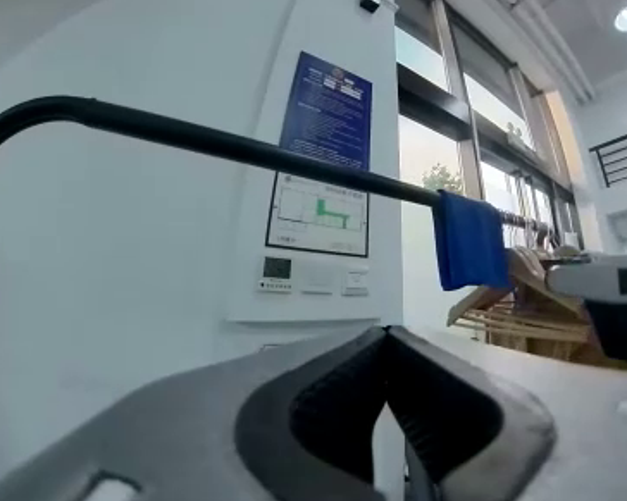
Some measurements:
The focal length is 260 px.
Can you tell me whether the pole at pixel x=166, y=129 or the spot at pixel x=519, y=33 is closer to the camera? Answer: pole at pixel x=166, y=129
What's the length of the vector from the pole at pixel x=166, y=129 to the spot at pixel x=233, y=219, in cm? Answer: 44.9
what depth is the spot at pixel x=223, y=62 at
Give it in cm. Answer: 67.0
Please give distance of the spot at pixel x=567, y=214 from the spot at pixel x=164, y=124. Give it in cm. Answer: 429.3
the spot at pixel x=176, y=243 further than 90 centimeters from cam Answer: No.
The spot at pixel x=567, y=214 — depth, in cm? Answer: 249.3
